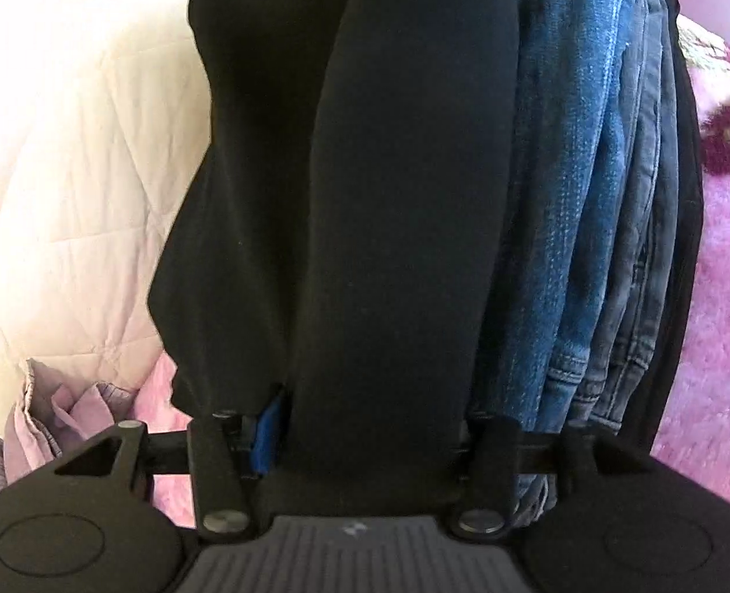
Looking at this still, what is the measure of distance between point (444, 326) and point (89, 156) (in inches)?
15.55

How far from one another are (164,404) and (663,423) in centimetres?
50.9

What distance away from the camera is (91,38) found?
29.1 centimetres

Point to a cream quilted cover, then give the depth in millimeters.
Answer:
(70, 182), 349 millimeters

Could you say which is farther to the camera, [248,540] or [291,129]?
[291,129]

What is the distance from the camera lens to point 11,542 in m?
0.043

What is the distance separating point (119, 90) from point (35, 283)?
238 mm

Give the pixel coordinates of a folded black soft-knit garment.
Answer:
(409, 182)

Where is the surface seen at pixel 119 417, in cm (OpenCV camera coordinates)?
(-34.6, 16.9, 53.3)

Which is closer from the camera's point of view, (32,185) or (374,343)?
(374,343)

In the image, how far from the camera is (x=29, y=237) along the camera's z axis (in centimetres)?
36.8

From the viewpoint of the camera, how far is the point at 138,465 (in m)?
0.076

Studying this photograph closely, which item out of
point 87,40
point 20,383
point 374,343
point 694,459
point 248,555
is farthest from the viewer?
point 20,383

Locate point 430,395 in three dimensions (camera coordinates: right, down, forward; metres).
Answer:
(0.015, 0.022, 0.096)

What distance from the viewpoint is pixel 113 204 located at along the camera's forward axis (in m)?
0.371

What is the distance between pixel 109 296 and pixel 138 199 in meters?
0.123

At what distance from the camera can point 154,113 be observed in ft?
1.096

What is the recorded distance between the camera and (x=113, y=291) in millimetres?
423

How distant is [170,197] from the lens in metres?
0.382
